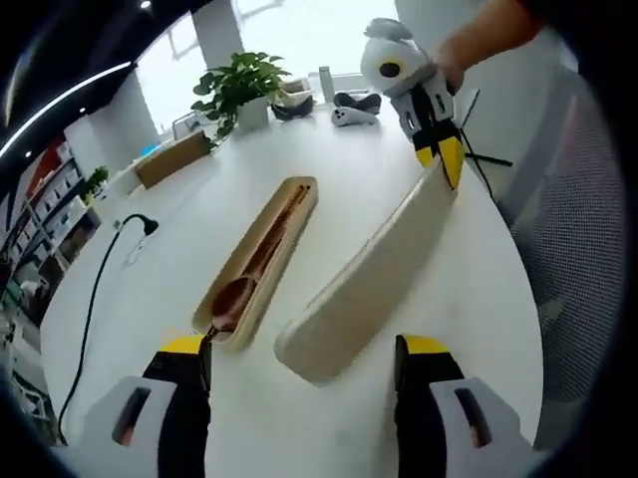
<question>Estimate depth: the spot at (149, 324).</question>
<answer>Roughly 19.0 centimetres</answer>
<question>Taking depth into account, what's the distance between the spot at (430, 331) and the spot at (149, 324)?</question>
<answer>Roughly 30.3 centimetres</answer>
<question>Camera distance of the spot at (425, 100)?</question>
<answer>Roughly 16.1 centimetres</answer>
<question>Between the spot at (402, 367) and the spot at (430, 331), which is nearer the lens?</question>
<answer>The spot at (402, 367)</answer>
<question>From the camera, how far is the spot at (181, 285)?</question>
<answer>Roughly 22.6 centimetres</answer>
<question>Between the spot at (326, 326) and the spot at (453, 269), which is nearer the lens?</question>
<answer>The spot at (326, 326)</answer>
